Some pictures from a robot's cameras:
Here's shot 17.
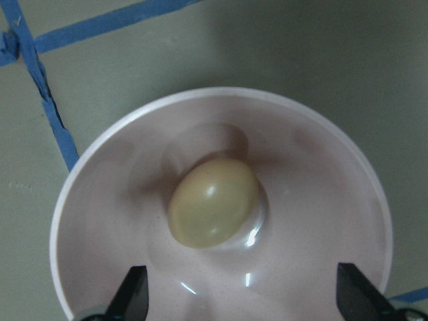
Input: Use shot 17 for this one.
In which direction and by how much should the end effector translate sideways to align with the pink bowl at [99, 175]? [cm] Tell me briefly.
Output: Something like 6.6 centimetres to the left.
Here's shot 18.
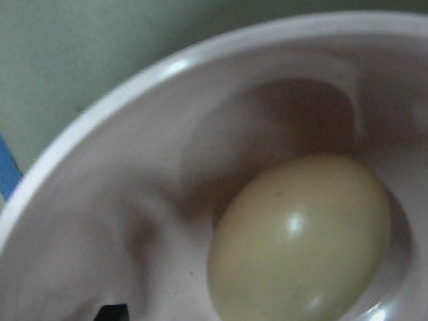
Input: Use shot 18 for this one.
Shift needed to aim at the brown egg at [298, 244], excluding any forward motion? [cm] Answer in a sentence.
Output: Correction is 0.1 centimetres to the right and 3.2 centimetres up.
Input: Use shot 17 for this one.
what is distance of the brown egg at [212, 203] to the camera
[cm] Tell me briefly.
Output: Looks like 16.3 centimetres.
